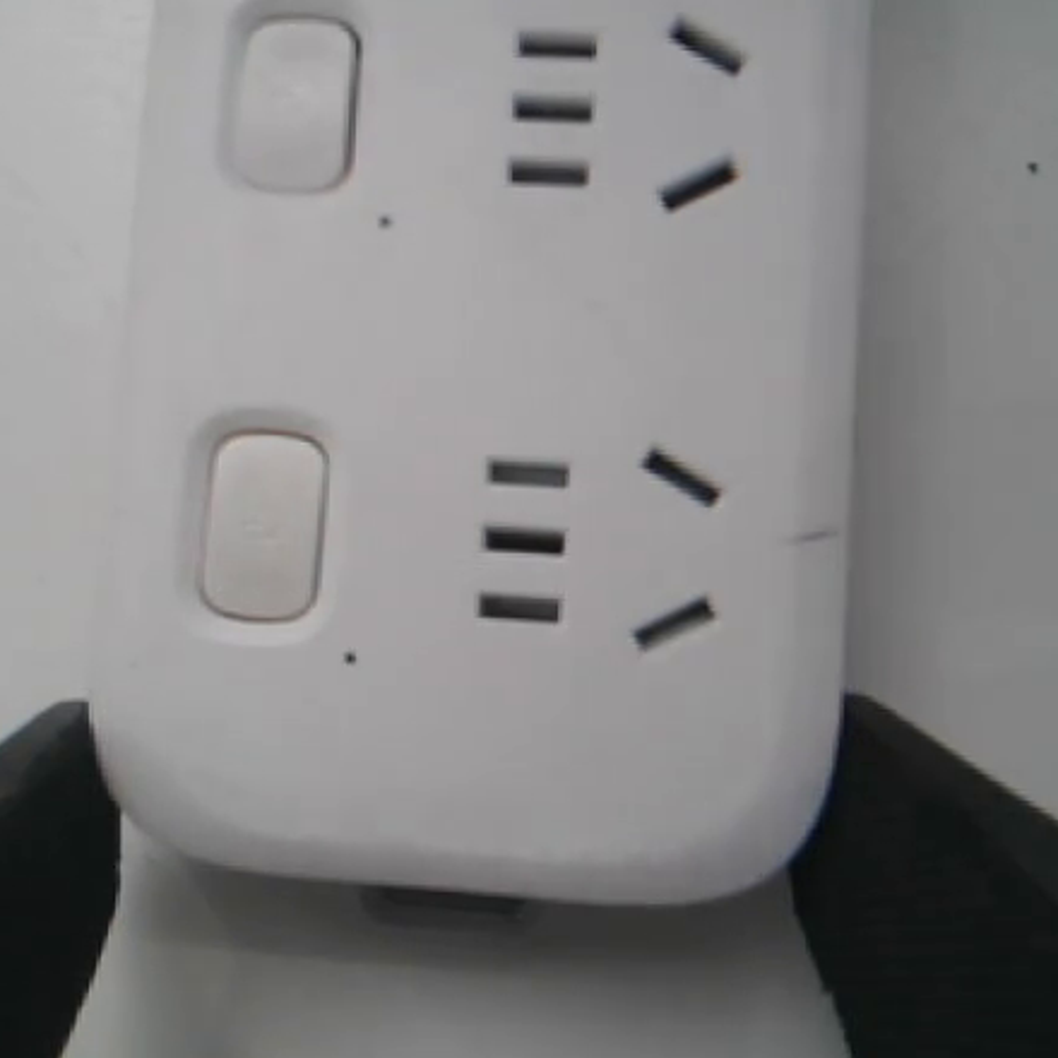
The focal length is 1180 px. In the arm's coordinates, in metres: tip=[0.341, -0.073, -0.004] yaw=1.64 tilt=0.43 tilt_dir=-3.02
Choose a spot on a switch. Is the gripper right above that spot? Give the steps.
Switch: at (292, 126)
Spot straight below the gripper: (466, 831)
Gap right in the picture ≈ -0.017 m
Gap up in the picture ≈ 0.070 m
Picture right, in the arm's axes = (cos(yaw), sin(yaw)) = (cos(1.64), sin(1.64)) = (-0.069, 0.998)
Picture up, in the arm's axes = (-sin(yaw), cos(yaw)) = (-0.998, -0.069)
Move = gap right × picture right + gap up × picture up = -0.017 × (-0.069, 0.998) + 0.070 × (-0.998, -0.069) = (-0.069, -0.022) m
Goal = tip + move = (0.341, -0.073) + (-0.069, -0.022) = (0.272, -0.095) m
Distance to move = √((-0.069)² + (-0.022)²) = 0.072 m
Lined up (within 0.02 m)? 0.072 ≥ 0.02, so no
